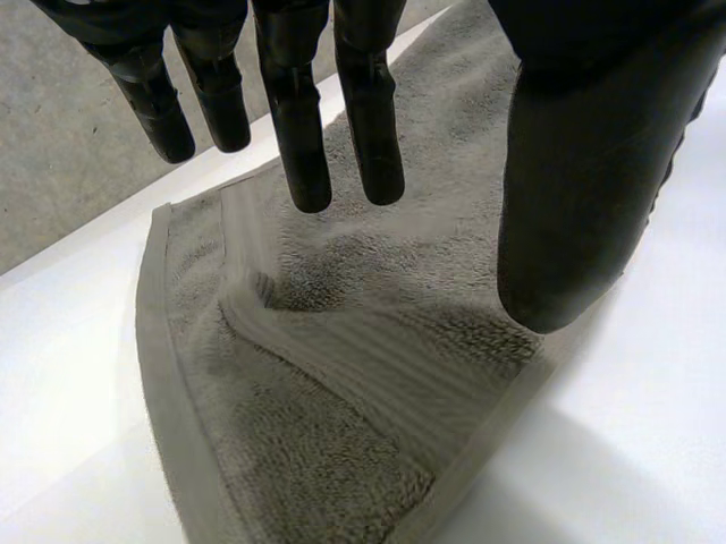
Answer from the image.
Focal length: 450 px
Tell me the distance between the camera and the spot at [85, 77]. 0.596 metres
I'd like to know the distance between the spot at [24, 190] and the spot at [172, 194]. 0.206 metres
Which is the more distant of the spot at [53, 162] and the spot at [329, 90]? the spot at [329, 90]
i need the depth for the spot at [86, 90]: 0.600 metres
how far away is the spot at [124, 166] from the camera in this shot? 0.652 metres
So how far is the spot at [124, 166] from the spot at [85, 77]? 0.122 metres
